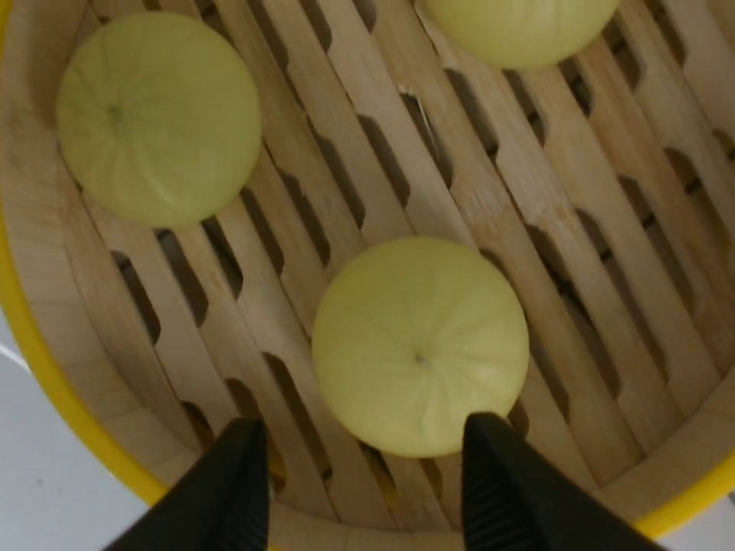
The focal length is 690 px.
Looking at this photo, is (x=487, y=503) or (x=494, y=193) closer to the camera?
(x=487, y=503)

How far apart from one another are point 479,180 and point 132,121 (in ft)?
0.334

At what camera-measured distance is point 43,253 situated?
0.192 m

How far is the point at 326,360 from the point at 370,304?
0.021 metres

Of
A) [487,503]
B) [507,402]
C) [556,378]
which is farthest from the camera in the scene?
[556,378]

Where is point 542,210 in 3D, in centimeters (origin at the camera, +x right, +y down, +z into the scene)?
(5.2, -1.9, 21.1)

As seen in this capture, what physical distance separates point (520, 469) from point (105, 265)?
0.502 ft

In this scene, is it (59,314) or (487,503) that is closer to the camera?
(487,503)

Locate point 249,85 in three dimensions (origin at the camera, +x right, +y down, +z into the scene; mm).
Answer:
(-33, -53, 193)

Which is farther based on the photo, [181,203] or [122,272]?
[122,272]

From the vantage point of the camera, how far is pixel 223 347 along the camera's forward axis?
21.0 centimetres

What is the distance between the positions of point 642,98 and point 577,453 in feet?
0.345

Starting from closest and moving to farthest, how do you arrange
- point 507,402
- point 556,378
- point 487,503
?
1. point 487,503
2. point 507,402
3. point 556,378

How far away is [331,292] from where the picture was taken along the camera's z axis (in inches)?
7.45

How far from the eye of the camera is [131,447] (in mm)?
176

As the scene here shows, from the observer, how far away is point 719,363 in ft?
0.633

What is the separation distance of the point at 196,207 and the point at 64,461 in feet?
0.347

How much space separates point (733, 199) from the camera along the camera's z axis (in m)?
0.204

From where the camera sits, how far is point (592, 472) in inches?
7.82

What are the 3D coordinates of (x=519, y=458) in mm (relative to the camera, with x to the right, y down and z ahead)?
(21, 26, 98)

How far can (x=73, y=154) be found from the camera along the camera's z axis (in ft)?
0.621

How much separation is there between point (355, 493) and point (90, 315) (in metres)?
0.094

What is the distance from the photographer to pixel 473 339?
0.577 feet
